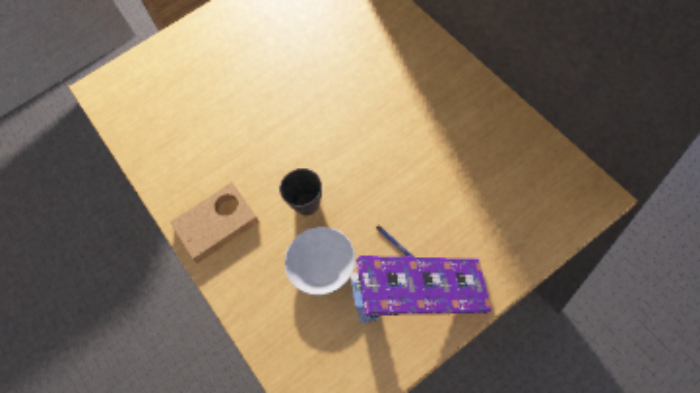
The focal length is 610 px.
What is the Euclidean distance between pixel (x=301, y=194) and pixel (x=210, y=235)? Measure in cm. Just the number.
19.4
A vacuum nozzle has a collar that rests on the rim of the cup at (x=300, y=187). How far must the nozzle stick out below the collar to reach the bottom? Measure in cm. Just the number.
7.5
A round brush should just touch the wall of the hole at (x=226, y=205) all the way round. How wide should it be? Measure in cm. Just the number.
4.8
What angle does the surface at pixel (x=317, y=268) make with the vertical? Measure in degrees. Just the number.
88
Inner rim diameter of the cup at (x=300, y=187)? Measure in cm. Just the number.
7.6
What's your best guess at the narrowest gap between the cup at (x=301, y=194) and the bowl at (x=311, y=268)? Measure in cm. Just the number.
3.6
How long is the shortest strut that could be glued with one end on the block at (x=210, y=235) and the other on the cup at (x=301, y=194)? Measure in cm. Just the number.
6.7
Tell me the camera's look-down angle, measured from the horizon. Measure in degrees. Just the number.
64
